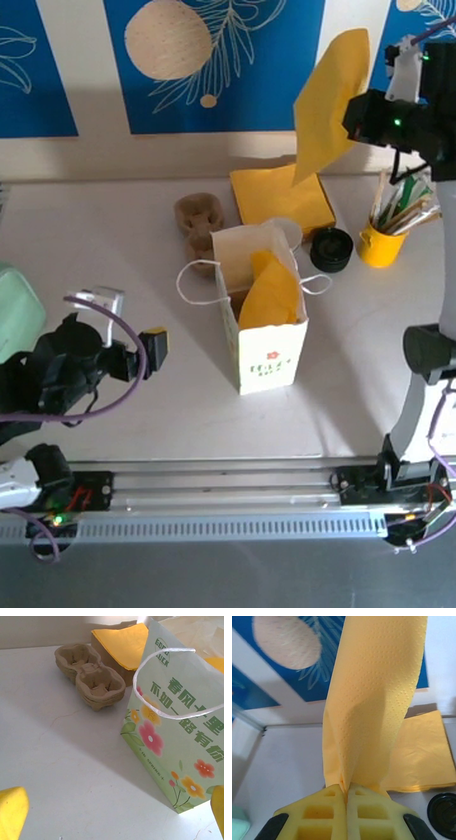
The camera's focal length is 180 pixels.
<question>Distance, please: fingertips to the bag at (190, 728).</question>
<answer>17.4 cm.</answer>
